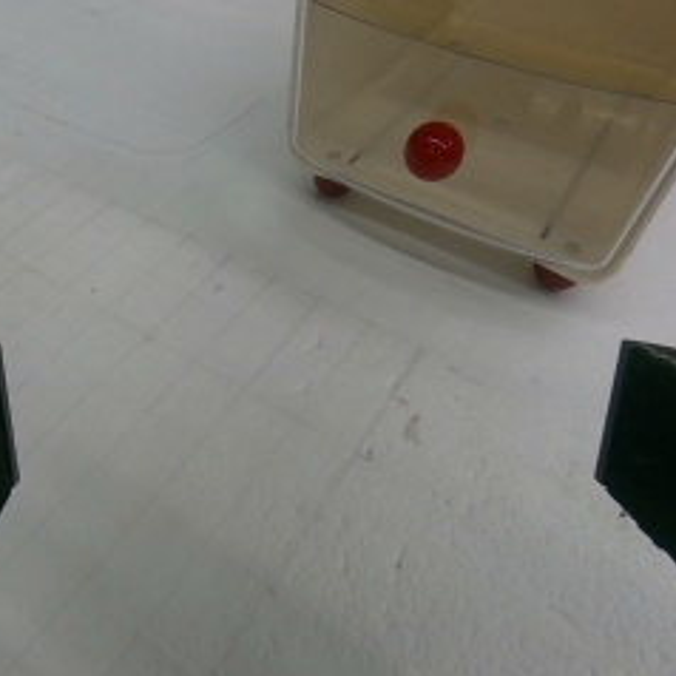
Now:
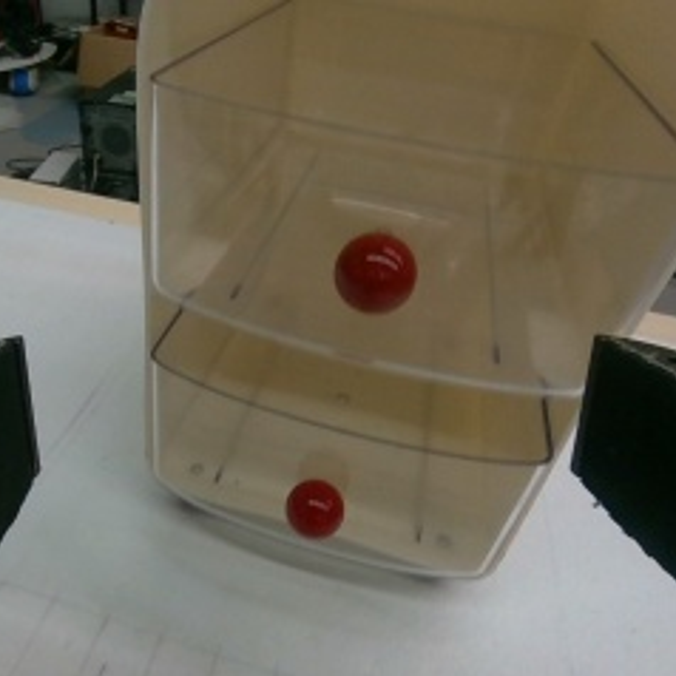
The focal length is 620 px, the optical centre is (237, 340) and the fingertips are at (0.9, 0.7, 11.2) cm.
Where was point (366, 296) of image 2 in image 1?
out of view
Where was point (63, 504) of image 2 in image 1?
[211, 176]
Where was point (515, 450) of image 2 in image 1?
out of view
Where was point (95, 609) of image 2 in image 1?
[221, 249]
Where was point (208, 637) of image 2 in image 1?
[315, 286]
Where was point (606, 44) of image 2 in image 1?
out of view
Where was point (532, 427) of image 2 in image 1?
out of view
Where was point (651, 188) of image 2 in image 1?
out of view
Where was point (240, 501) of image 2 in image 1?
[369, 180]
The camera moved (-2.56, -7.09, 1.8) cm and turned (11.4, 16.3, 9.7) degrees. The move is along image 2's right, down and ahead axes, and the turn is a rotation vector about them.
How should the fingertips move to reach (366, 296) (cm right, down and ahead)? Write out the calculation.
Match in image 1: out of view, so can't triangulate
Estimated depth ≈ 14.5 cm
Right of the camera = (x - centre x) · depth / focal length = (366 - 237) · 14.5 / 620 = 3.0 cm
Down from the camera = (y - centre y) · depth / focal length = (296 - 340) · 14.5 / 620 = -1.0 cm
Offset = (right, down, depth) - fingertips = (3.0, -1.0, 14.5) - (0.9, 0.7, 11.2) = (2.1, -1.7, 3.3) cm
Between the fingers? no
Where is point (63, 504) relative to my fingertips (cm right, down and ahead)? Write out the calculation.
Match in image 1: (211, 176)
Lens distortion: small
Corrected for the turn = (211, 176) rotated by (-11.4, -16.3, -9.7) degrees = (13, 320)
Disparity in y = 320 - 504 = -184 px
Pixels from centre = 320 - 340 = -20 px
Depth = (focal length · move down - pixels from centre · move ahead) / disparity = (620 · (-7.09) - (-20) · 1.8) / (-184) = (-4395.8 - (-36)) / (-184) = -4359.8 / (-184) = 23.7 cm
Right of the camera = (x - centre x) · depth / focal length = (63 - 237) · 23.7 / 620 = -6.7 cm
Down from the camera = (y - centre y) · depth / focal length = (504 - 340) · 23.7 / 620 = 6.3 cm
Offset = (right, down, depth) - fingertips = (-6.7, 6.3, 23.7) - (0.9, 0.7, 11.2) = (-7.6, 5.6, 12.5) cm
Between the fingers? no
